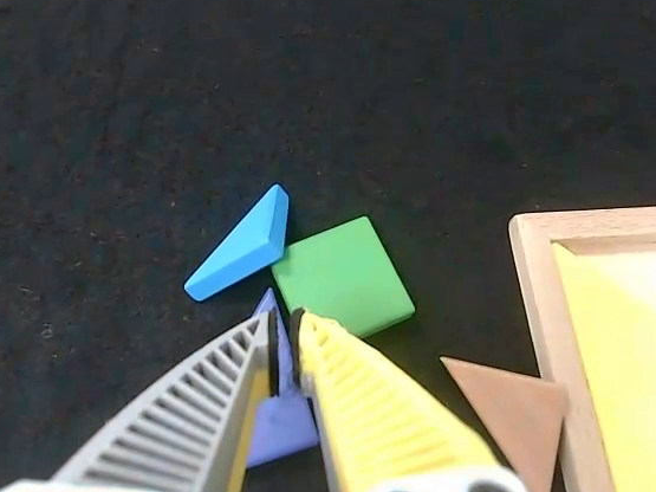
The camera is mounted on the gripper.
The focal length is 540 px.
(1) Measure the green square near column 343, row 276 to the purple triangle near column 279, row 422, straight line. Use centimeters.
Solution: Roughly 4.7 cm in a straight line.
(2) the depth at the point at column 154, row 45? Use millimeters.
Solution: The camera is 214 mm from the point at column 154, row 45.
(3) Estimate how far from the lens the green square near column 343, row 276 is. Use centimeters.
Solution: The green square near column 343, row 276 sits about 16.8 cm away.
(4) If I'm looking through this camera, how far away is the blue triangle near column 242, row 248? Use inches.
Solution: 6.4 in or so.
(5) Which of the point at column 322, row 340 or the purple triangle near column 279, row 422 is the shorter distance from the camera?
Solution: The point at column 322, row 340, I think.
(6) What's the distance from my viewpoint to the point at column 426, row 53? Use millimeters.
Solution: 217 mm or so.
